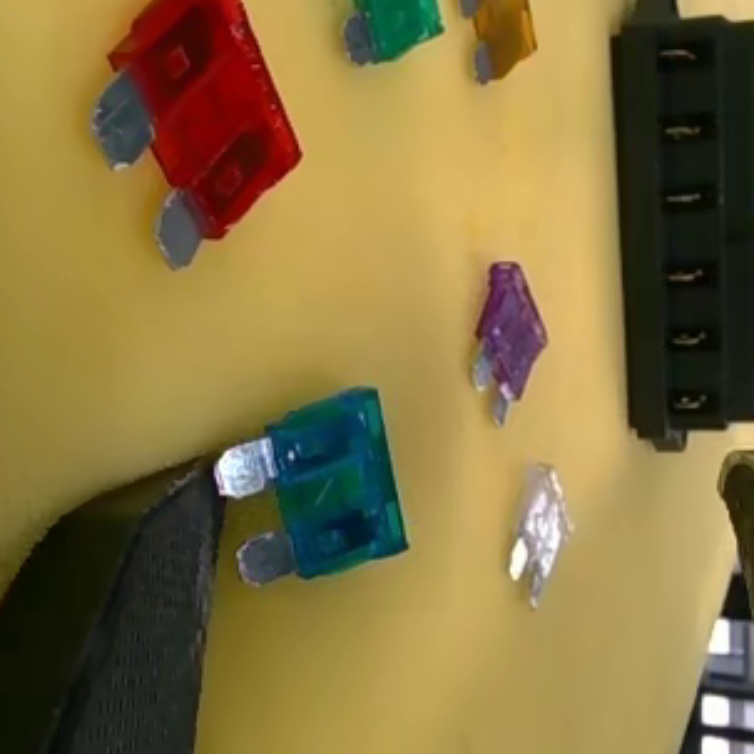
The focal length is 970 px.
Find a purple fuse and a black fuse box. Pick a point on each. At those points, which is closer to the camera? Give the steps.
Purple fuse: pixel (513, 337), depth ≈ 15.7 cm
Black fuse box: pixel (702, 118), depth ≈ 22.0 cm
Compare the depths: 15.7 < 22.0
Closer to the camera: purple fuse
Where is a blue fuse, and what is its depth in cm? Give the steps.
Pixel: (319, 459)
Edge pixels: (290, 413), (332, 574)
Size in the image = √((332 − 290)² + (574 − 413)²) = 166 px
True size ≈ 1.7 cm
Depth = focal length × true size ÷ size in the image = 970 × 1.7 ÷ 166 = 9.9 cm
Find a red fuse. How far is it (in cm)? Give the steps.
Pixel: (192, 98)
Edge pixels: (144, 8), (230, 226)
Size in the image = √((230 − 144)² + (226 − 8)²) = 234 px
True size ≈ 2.0 cm
Depth = focal length × true size ÷ size in the image = 970 × 2.0 ÷ 234 = 8.3 cm
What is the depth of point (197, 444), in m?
0.092
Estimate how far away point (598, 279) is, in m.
0.214
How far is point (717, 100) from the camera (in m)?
0.217
